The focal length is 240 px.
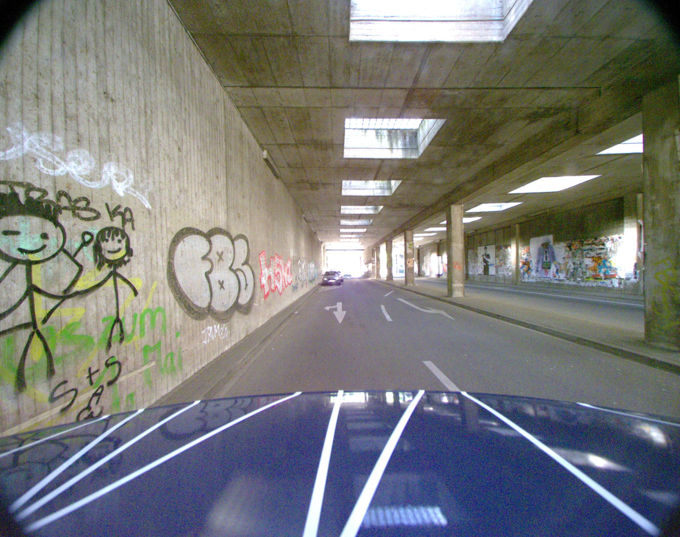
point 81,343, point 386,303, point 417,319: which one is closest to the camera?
point 81,343

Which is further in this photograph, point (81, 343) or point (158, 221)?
point (158, 221)

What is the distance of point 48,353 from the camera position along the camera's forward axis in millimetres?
1747

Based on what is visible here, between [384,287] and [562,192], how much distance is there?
1176 cm

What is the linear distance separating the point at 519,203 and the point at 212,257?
14971 mm

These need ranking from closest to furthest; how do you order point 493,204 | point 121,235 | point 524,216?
point 121,235 < point 493,204 < point 524,216

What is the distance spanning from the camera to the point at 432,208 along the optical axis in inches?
494

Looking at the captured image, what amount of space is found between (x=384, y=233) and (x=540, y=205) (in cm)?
1169

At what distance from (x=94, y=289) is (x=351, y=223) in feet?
56.6

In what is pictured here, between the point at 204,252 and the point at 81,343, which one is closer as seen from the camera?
the point at 81,343

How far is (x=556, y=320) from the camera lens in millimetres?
6436

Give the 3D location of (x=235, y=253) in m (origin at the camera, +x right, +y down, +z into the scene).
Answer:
(-2.17, -0.37, 4.91)

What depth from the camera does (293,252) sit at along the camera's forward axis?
1124 centimetres

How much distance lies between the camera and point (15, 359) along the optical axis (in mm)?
1564

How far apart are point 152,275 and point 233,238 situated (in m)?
2.17

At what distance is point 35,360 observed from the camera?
166 cm

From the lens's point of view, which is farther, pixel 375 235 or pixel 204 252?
pixel 375 235

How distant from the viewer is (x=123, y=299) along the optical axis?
237cm

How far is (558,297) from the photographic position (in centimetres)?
1182

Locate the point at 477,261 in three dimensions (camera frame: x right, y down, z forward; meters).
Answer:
(13.21, -0.92, 23.19)

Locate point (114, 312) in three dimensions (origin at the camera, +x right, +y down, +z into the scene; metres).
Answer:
(-2.15, 0.40, 2.27)

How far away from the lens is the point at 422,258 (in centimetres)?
3847

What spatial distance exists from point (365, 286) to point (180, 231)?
18.1 metres
